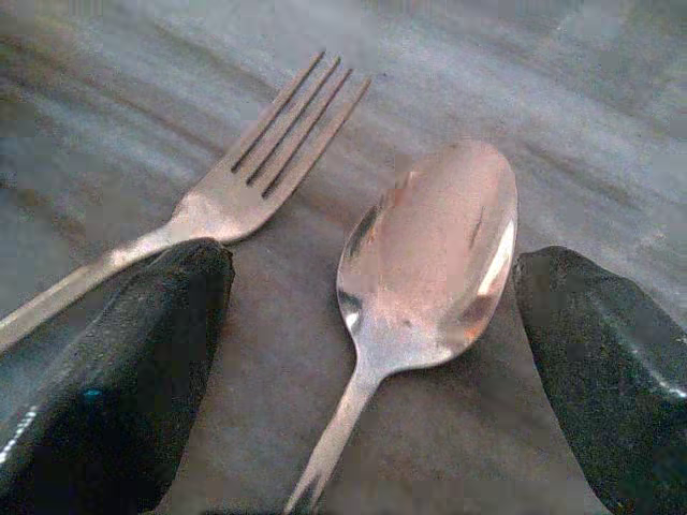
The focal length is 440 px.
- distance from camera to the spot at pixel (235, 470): 8.3 centimeters
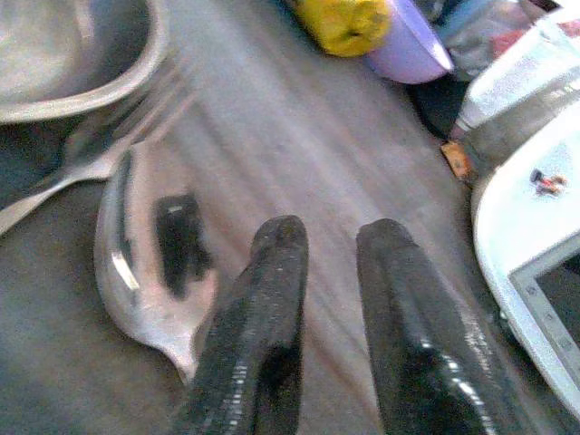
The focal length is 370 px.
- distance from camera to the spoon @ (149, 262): 11.3 centimeters
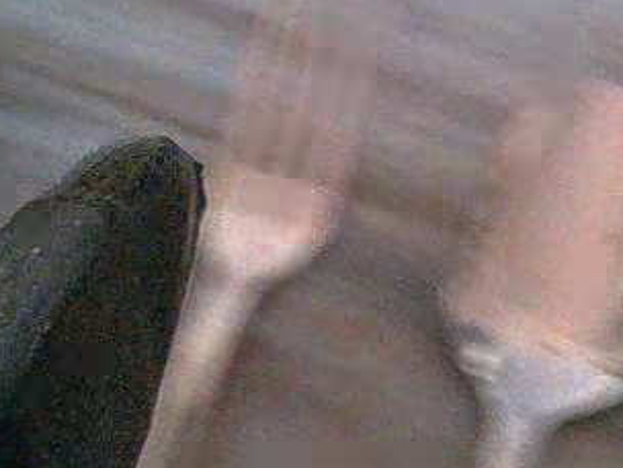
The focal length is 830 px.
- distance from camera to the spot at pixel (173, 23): 19.8 centimeters
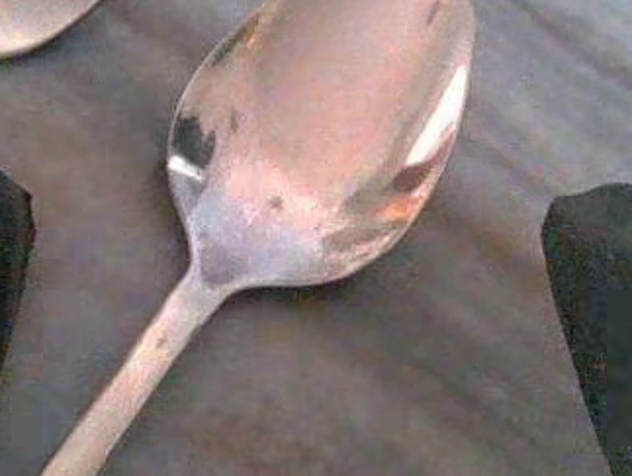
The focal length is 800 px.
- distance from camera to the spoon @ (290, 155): 11.1 centimeters
